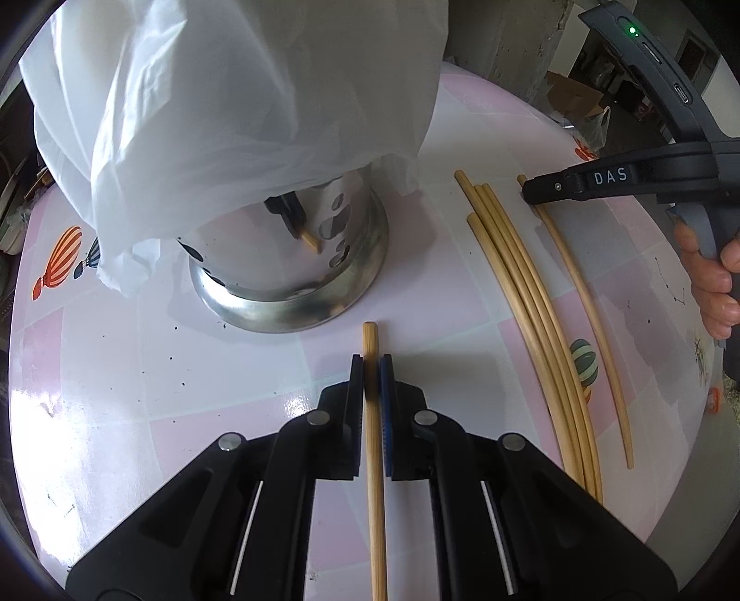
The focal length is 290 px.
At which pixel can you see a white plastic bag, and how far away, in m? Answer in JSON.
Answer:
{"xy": [222, 102], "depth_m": 0.032}

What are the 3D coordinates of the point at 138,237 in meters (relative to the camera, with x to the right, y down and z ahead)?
(-0.052, -0.012, 0.046)

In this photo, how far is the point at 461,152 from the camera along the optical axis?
199 millimetres

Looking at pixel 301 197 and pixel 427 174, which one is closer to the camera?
pixel 301 197

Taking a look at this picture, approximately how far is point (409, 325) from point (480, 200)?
0.328 ft

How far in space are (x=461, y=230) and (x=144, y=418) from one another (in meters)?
0.217

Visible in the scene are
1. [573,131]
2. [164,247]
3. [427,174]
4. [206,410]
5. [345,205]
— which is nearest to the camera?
[345,205]

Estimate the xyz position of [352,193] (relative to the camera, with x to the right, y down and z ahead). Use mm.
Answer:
(-7, -34, 92)

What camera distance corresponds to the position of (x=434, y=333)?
0.455ft

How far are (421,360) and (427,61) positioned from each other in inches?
4.77

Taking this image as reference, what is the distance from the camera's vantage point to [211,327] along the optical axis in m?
0.131

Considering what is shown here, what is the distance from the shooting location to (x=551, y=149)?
0.223 m

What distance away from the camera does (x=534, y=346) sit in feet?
0.439

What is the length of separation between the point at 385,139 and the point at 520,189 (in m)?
0.171

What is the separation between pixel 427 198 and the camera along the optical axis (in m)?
0.174

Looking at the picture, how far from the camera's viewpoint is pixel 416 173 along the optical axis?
0.592 ft

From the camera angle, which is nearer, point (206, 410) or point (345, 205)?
point (345, 205)

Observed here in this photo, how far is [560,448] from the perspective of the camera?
0.113 m

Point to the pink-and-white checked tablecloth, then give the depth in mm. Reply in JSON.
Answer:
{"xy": [139, 361], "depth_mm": 118}
